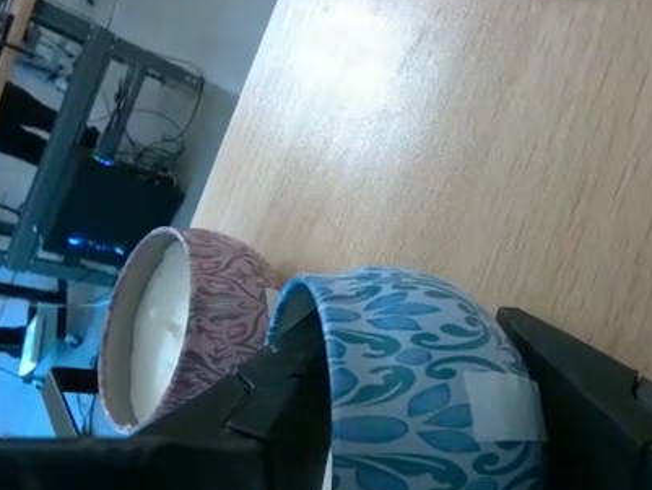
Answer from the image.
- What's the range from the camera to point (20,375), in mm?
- Looks like 3046 mm.
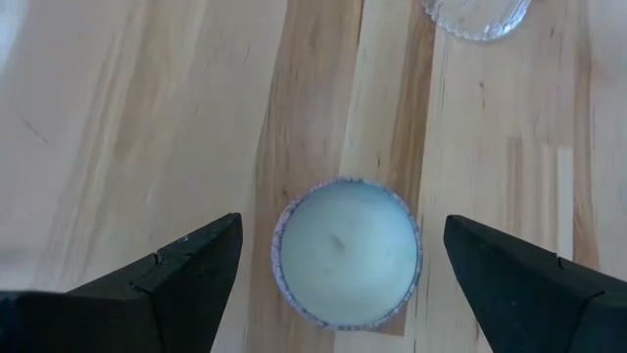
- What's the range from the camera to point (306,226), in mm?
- Looks like 130 mm.
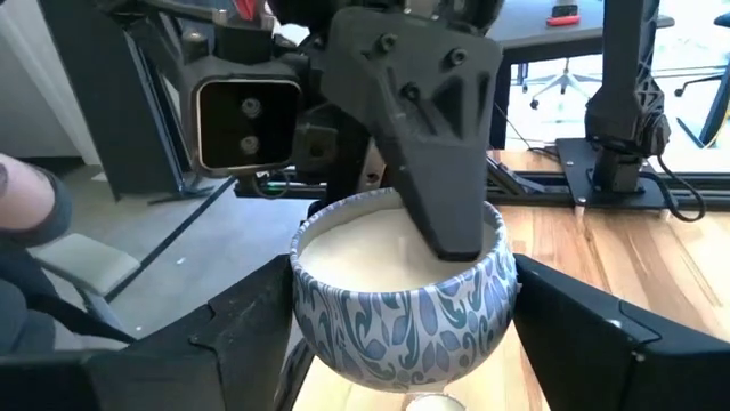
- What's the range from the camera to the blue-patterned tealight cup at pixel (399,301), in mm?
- Looks like 78 mm.
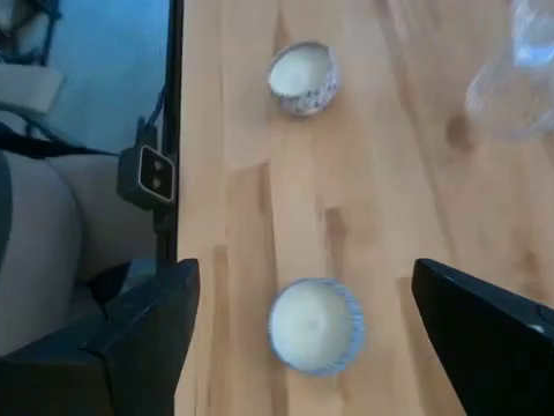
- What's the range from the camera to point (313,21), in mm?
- Looks like 376 mm.
